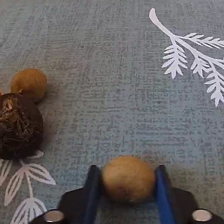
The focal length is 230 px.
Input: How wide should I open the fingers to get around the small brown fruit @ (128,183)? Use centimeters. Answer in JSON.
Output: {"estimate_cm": 2.6}
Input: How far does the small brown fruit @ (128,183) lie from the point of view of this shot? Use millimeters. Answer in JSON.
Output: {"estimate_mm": 105}
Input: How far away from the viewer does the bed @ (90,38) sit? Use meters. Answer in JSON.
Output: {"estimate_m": 0.210}
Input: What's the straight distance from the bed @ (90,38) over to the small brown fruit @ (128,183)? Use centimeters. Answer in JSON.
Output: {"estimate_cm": 15.2}
